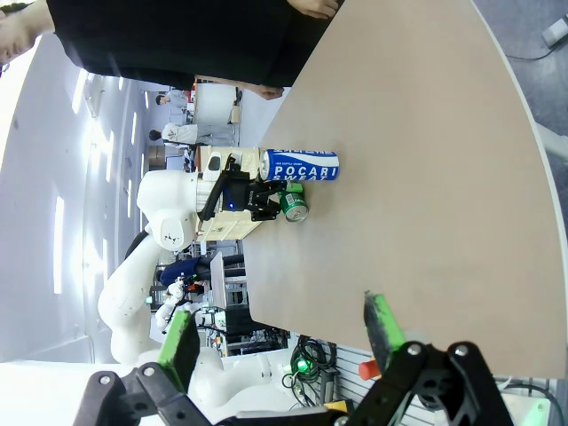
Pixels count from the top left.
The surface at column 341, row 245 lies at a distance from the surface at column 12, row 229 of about 2.96 m.
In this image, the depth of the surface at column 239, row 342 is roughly 3.48 m.
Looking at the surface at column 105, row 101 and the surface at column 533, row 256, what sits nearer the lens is the surface at column 533, row 256.
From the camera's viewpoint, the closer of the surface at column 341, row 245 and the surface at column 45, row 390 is the surface at column 341, row 245.
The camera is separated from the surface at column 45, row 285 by 2.63 m.
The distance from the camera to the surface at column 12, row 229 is 2.11 m.
